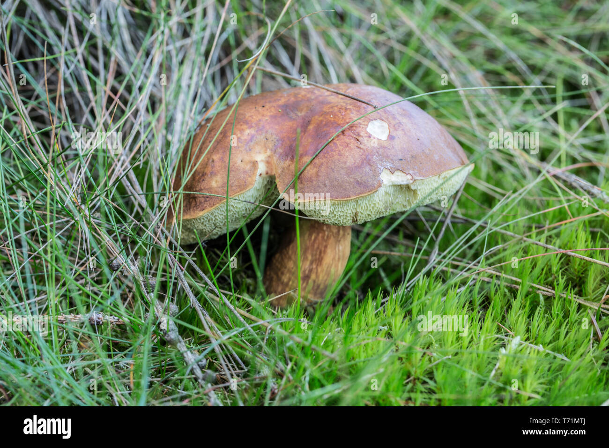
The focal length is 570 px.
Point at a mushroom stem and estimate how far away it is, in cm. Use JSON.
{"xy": [312, 263], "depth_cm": 23.5}
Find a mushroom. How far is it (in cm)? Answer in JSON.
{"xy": [327, 179], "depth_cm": 19.3}
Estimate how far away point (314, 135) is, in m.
0.203
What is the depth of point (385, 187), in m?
0.193
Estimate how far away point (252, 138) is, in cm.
21.0
